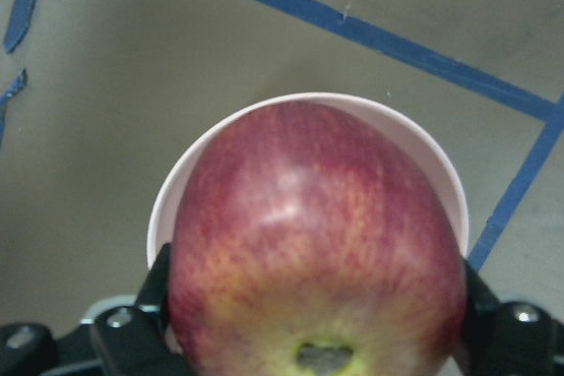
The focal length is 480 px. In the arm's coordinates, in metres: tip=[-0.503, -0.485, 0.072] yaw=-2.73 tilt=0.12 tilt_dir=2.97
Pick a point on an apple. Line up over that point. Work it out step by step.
Apple: pixel (317, 274)
Going straight down, the gripper lands at: (304, 264)
Gap right in the image ≈ -0.004 m
Gap up in the image ≈ 0.023 m, after correcting for the viewing angle (in raw pixels, the point is below the landing spot)
Image right, in the arm's axes = (cos(yaw), sin(yaw)) = (cos(-2.73), sin(-2.73)) = (-0.916, -0.400)
Image up, in the arm's axes = (-sin(yaw), cos(yaw)) = (0.400, -0.916)
Move = gap right · image right + gap up · image up = -0.004 · (-0.916, -0.400) + 0.023 · (0.400, -0.916) = (0.013, -0.019) m
Goal = tip + move = (-0.503, -0.485) + (0.013, -0.019) = (-0.490, -0.504) m
Length of the move = √(0.013² + (-0.019)²) = 0.023 m
Lined up before moving (within 0.02 m)? 0.023 ≥ 0.02, so no
